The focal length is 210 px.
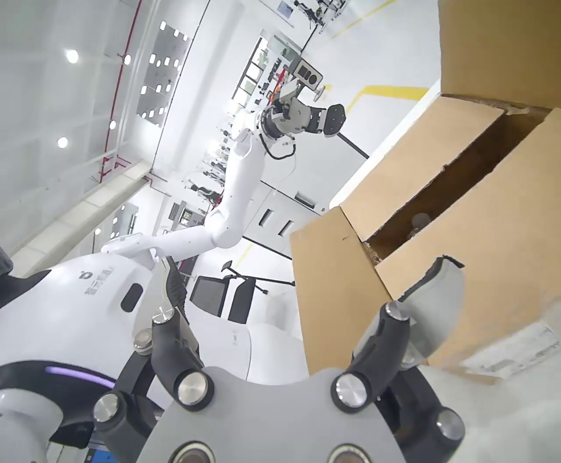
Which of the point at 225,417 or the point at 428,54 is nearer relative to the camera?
the point at 225,417

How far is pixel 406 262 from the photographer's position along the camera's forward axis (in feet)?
0.769

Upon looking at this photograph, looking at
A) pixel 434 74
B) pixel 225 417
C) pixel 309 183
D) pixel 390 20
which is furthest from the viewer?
pixel 390 20

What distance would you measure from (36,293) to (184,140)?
5.724 m

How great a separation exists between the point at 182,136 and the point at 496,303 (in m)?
6.035

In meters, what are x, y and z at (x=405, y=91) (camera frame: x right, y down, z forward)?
(1.106, -1.196, 1.669)

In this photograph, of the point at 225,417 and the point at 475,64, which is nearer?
the point at 225,417

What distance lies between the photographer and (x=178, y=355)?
6.9cm

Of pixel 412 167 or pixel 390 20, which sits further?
pixel 390 20

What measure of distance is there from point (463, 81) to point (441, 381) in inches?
16.34

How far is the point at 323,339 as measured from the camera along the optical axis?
0.831 ft

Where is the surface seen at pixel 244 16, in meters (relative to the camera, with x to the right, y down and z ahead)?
(-0.559, -4.288, 3.833)

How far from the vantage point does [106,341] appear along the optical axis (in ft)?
1.010

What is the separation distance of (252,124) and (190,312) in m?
0.433

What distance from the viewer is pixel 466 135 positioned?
238 millimetres

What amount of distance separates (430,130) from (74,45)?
507.1cm

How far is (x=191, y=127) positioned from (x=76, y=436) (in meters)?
5.721

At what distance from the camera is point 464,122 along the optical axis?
24.4 cm

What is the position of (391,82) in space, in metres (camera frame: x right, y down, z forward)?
(1.128, -1.452, 1.898)

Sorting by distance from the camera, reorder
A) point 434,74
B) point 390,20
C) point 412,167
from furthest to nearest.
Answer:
point 390,20
point 434,74
point 412,167

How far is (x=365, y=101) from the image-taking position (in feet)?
7.233

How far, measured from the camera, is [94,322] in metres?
0.309

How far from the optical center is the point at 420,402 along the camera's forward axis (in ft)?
0.233
